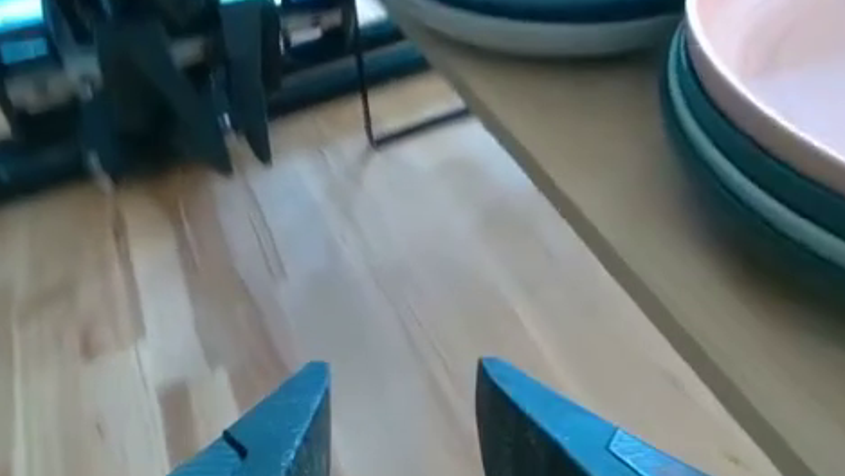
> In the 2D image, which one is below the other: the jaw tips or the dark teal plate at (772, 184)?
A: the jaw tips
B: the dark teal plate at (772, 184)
A
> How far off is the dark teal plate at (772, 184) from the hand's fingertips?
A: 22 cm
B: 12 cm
B
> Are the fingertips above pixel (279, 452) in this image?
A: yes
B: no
A
